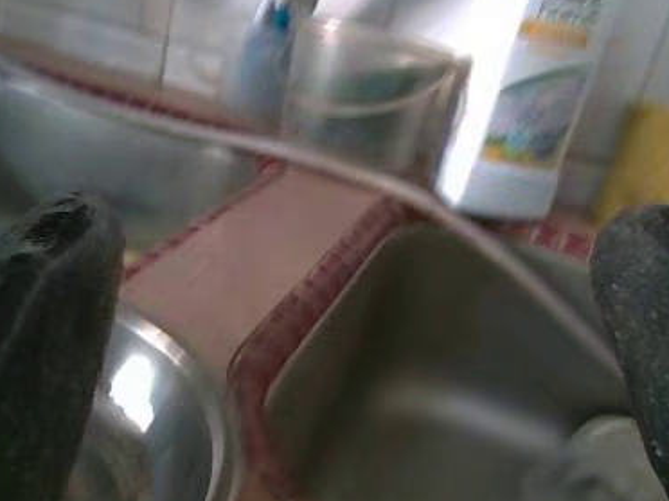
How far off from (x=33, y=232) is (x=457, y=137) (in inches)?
16.40

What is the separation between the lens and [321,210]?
1.419 feet

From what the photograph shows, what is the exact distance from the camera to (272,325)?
0.999 ft

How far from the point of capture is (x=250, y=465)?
22.3 centimetres

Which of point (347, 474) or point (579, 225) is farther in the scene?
point (579, 225)

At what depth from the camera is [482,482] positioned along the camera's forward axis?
48.5 centimetres

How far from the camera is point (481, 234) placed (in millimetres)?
473

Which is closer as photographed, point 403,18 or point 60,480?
point 60,480

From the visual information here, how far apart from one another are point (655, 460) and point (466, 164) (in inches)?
15.38

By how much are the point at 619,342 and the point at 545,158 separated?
393mm

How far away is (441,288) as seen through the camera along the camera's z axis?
0.494m

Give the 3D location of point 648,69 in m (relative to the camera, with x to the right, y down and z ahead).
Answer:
(0.219, -0.127, 0.508)

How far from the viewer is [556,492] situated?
0.427 metres

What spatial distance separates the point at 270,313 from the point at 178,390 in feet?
0.345

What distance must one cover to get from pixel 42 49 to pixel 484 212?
1.408 feet

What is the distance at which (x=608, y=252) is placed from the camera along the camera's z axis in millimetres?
98

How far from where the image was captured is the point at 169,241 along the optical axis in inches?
14.05

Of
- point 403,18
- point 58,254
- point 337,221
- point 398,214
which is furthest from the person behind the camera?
point 403,18

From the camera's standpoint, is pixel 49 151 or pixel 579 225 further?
pixel 49 151

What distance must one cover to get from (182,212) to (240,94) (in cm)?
10.2

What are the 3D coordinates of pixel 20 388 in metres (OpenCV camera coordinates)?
(-0.029, 0.013, 0.066)

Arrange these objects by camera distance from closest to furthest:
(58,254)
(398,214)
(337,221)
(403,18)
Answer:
(58,254), (337,221), (398,214), (403,18)

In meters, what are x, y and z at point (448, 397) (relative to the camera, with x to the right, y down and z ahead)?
(0.079, 0.102, 0.520)
